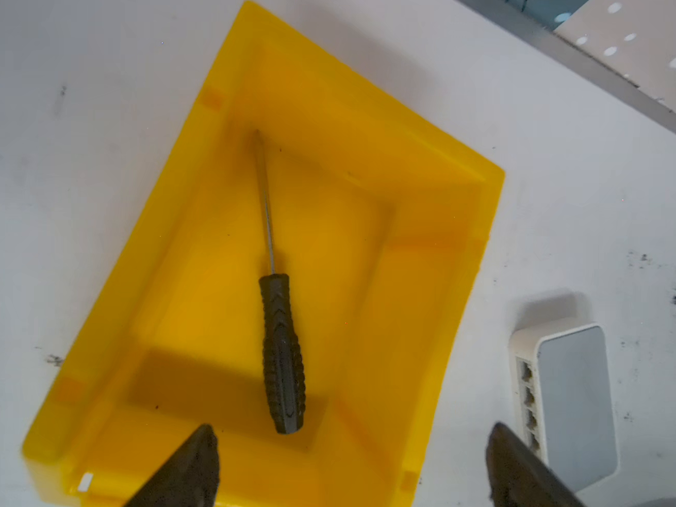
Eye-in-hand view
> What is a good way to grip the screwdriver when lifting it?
Grip it around the handle
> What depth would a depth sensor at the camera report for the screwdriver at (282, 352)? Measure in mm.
175mm
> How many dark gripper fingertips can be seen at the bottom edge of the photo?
Two
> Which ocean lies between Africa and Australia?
The Indian Ocean
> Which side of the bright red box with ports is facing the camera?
The box with ports isn't red; it is white with a grey top.
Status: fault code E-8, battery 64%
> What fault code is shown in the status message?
E-8
